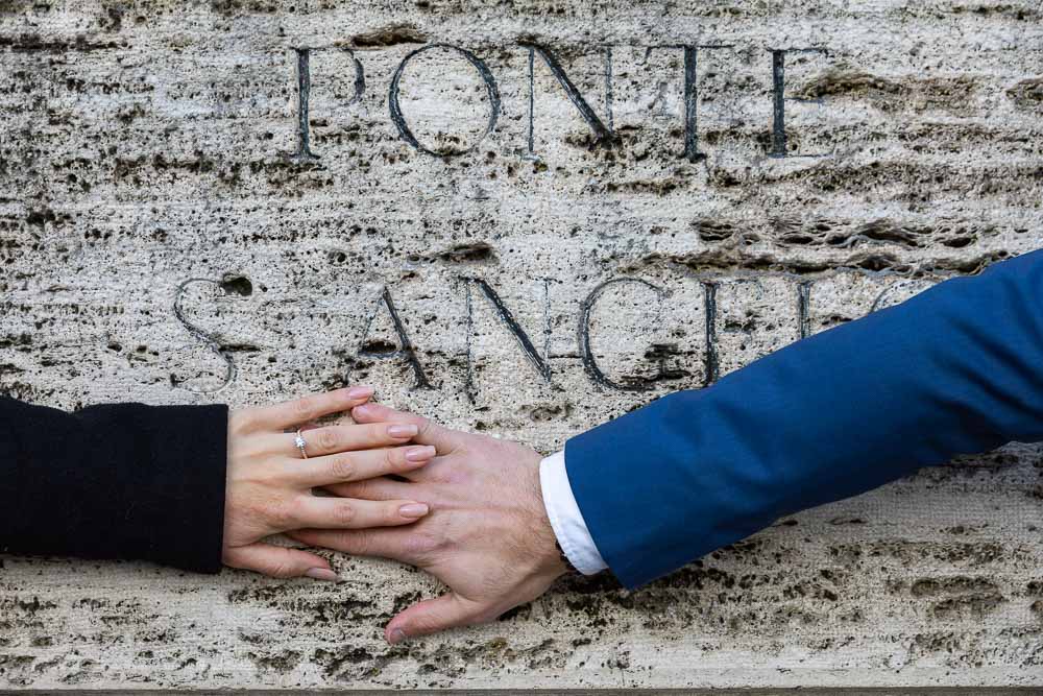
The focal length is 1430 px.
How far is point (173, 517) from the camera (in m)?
1.021
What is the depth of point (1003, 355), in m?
0.914
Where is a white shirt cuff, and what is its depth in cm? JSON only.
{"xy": [567, 517], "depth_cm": 100.1}
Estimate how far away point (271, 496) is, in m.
1.034
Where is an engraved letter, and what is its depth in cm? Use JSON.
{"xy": [573, 96], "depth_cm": 111.0}
